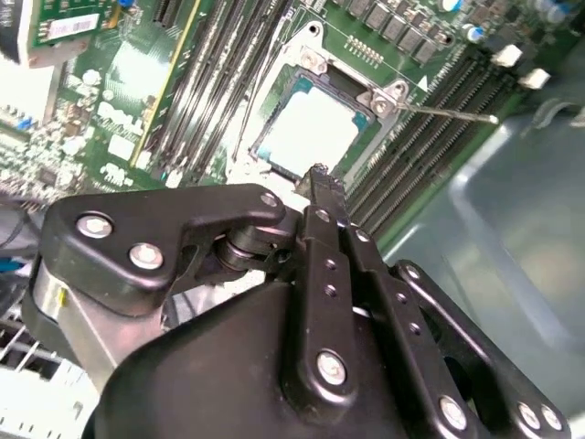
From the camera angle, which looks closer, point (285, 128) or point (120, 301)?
point (120, 301)

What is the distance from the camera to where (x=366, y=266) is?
0.107 m

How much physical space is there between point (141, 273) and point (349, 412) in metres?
0.045

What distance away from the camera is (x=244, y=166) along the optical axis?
0.220m

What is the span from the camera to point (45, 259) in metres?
0.068

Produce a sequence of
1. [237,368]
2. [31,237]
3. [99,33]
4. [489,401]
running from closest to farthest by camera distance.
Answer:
[237,368], [489,401], [99,33], [31,237]

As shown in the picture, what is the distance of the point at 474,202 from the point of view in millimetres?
205

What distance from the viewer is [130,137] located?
8.60 inches

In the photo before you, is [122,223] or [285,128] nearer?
[122,223]

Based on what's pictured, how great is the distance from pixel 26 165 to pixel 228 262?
199mm

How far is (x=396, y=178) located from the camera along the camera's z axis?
22.7 cm

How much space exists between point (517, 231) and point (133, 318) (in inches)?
6.72

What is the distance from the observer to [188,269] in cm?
9.8

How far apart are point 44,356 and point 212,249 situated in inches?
8.27

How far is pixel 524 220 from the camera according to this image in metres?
0.170

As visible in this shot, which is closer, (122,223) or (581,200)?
(122,223)

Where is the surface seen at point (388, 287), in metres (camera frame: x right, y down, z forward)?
(0.026, 0.018, 0.095)

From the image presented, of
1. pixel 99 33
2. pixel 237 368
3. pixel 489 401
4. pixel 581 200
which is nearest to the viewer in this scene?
pixel 237 368

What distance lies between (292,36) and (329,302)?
0.503 feet

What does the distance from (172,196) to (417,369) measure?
2.69 inches

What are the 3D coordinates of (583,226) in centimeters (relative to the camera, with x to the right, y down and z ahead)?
(11.7, 0.3, 14.3)

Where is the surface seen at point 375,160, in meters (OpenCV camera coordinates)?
(0.051, -0.035, 0.221)

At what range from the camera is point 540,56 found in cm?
18.7
